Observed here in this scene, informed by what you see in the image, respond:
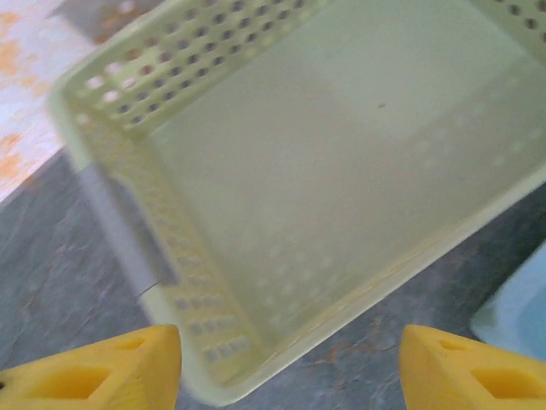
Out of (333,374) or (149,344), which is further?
(333,374)

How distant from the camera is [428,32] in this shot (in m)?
0.279

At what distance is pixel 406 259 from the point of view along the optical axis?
24.1 cm

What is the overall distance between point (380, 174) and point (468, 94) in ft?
0.278

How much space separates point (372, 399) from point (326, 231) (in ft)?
0.349

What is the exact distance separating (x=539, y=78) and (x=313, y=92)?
157 mm

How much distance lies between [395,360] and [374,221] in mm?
86

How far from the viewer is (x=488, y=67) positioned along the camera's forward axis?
264 mm

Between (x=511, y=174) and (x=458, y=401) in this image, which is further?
(x=511, y=174)

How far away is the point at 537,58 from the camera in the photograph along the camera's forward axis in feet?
0.833

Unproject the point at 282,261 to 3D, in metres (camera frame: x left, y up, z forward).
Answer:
(-0.007, -0.038, 0.261)

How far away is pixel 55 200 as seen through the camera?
1.030 ft

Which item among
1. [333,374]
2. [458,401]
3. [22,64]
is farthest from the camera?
[22,64]

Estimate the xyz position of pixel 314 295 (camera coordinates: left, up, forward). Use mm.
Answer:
(-27, -59, 251)

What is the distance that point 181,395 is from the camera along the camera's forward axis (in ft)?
0.835

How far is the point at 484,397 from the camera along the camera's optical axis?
0.194ft

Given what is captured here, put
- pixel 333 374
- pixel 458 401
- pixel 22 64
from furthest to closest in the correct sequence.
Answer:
pixel 22 64 → pixel 333 374 → pixel 458 401

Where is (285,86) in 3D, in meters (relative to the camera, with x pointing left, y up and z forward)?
(-0.010, 0.090, 0.292)

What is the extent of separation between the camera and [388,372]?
0.232 metres

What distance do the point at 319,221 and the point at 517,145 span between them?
0.462 ft

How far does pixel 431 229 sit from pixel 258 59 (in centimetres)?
18.3

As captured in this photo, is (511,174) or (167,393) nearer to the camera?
(167,393)

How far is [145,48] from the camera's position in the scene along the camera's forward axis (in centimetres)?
24.5
